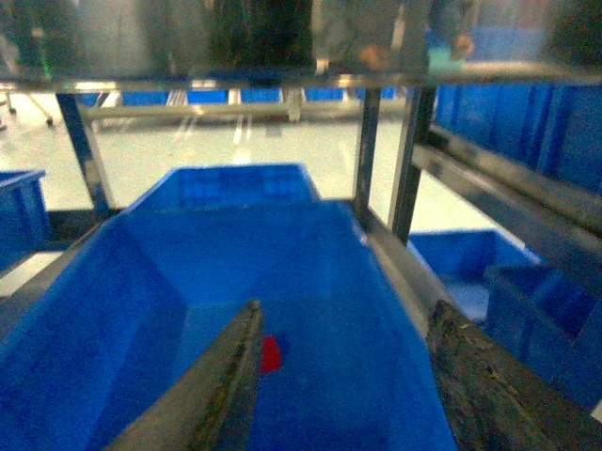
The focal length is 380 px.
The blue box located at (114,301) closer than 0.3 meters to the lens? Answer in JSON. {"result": false}
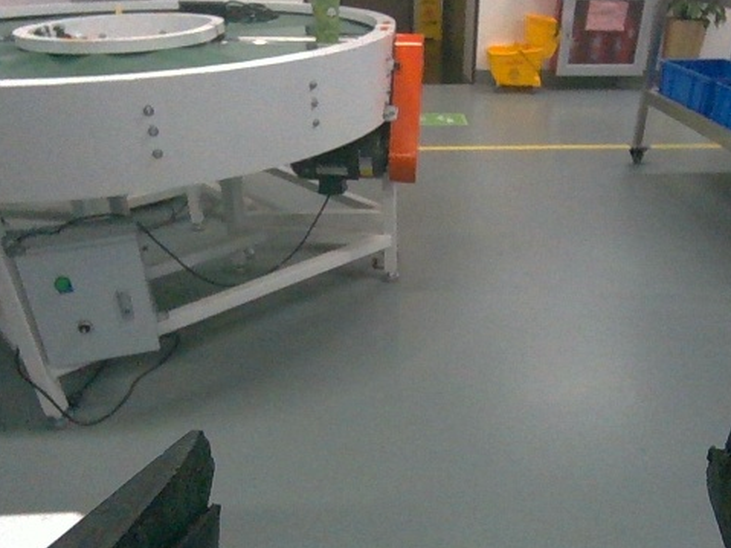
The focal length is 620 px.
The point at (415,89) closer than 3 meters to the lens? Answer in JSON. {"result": true}
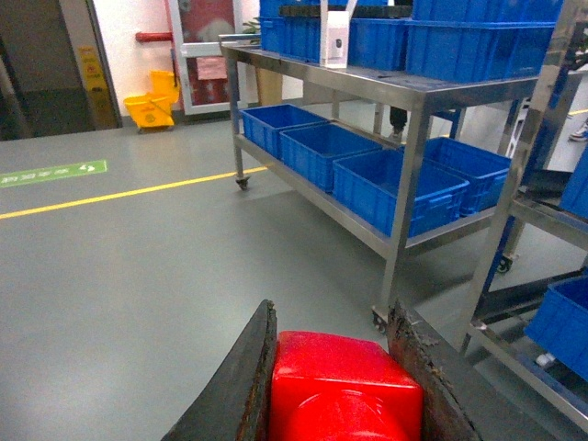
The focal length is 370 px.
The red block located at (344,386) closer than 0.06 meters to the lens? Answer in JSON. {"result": false}
